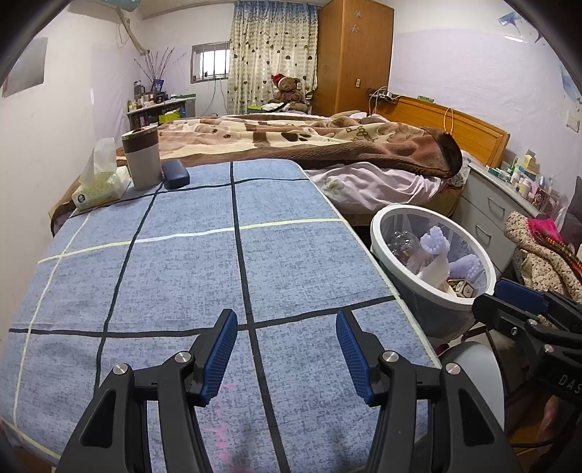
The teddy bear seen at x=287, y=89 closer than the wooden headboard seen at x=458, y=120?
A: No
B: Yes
A: No
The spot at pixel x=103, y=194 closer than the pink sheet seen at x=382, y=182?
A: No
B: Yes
B: Yes
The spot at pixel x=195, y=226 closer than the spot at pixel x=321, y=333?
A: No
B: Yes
A: No
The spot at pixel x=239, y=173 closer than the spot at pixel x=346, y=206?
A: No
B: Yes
B: Yes
